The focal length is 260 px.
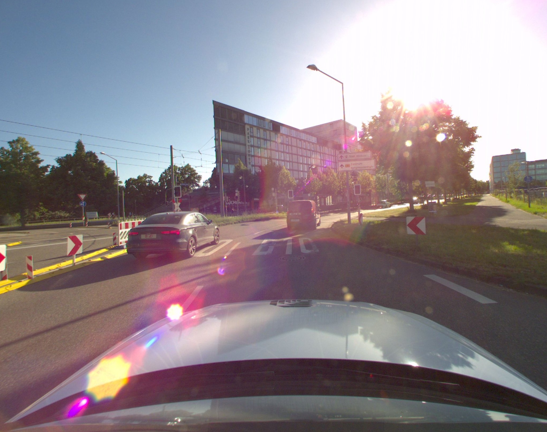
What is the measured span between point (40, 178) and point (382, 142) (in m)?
51.4

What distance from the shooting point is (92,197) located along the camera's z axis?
40.1m

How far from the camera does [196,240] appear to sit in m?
8.58

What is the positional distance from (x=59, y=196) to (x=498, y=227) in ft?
157

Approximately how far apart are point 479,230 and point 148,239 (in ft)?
42.2

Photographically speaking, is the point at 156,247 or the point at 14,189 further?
the point at 14,189

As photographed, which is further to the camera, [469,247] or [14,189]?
[14,189]

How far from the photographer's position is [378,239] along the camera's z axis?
28.9 feet

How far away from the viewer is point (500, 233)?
9.65 metres

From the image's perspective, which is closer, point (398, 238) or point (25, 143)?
point (398, 238)

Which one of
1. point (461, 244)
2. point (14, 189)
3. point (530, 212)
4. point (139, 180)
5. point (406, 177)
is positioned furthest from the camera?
point (139, 180)

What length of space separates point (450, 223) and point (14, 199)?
168 feet

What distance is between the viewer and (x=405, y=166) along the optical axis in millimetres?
22928

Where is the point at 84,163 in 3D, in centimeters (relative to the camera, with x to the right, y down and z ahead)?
(-2790, -775, 3963)

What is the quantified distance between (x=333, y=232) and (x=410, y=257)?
6.68 m

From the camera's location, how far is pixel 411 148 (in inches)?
854

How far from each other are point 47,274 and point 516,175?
7227cm

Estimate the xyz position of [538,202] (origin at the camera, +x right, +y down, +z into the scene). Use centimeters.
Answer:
(2867, -138, 2624)

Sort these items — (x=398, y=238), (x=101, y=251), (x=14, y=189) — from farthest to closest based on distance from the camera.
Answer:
(x=14, y=189) → (x=101, y=251) → (x=398, y=238)

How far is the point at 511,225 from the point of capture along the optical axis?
1233 centimetres

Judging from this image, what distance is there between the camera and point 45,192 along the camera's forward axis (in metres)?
37.5

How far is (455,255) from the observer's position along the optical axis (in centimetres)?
604

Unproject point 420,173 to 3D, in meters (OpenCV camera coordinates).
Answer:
(13.19, -3.74, 22.20)
